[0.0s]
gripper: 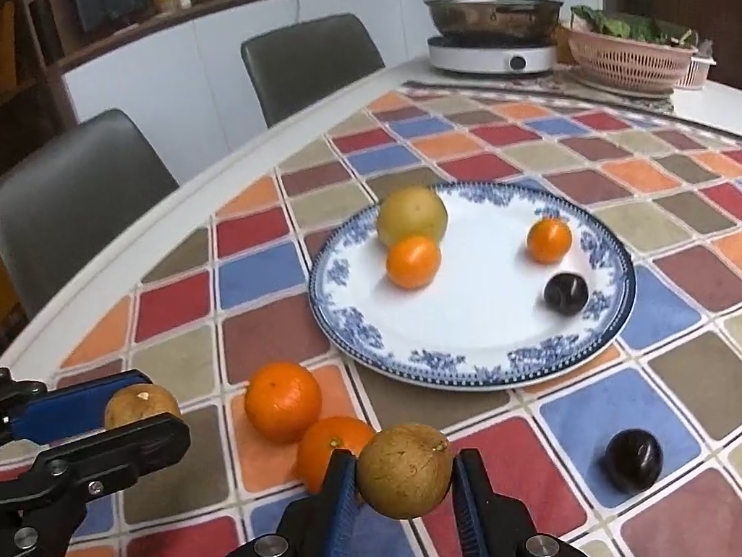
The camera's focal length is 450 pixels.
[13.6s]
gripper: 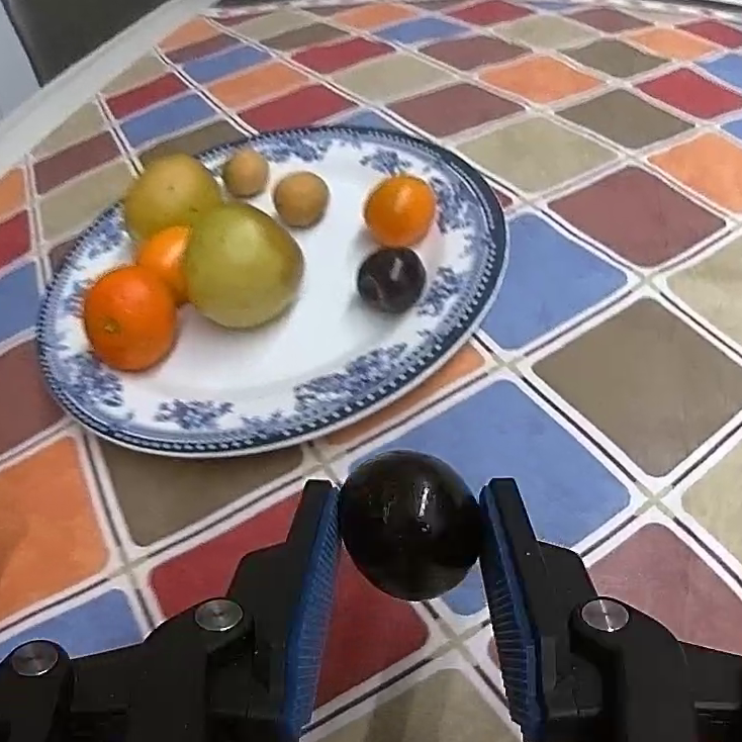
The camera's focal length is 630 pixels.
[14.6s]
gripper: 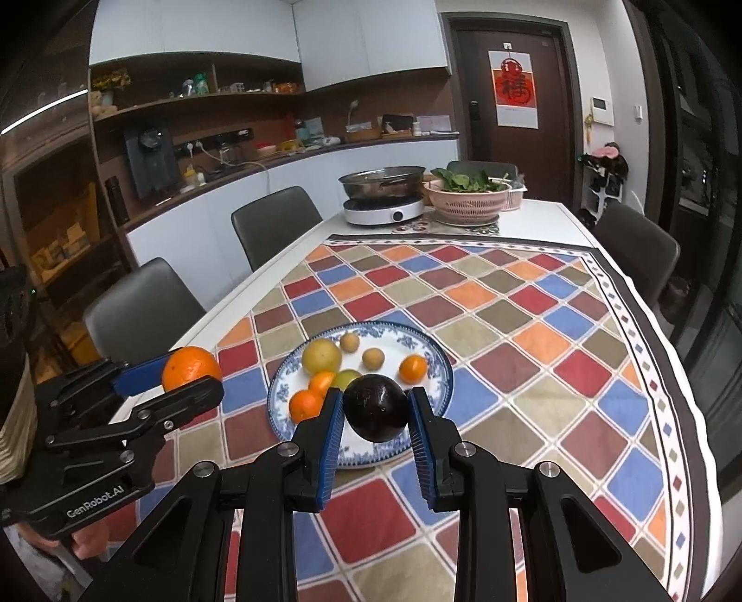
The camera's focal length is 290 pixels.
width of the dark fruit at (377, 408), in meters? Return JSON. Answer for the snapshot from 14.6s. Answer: {"answer_m": 0.03}
